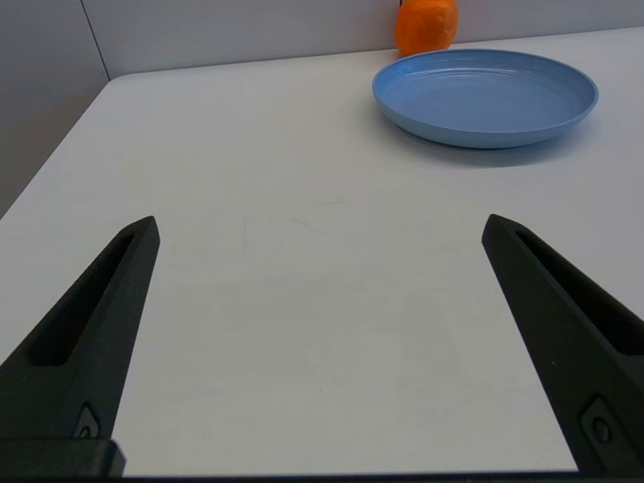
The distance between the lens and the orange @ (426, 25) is twenty inches.
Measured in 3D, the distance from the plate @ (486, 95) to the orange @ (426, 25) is five inches.
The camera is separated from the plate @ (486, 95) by eighteen inches.
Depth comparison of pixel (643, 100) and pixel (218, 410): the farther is pixel (643, 100).
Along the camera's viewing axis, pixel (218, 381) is nine inches out.
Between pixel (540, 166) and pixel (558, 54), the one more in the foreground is pixel (540, 166).
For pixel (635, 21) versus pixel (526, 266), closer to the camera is pixel (526, 266).
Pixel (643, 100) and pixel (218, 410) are nineteen inches apart.
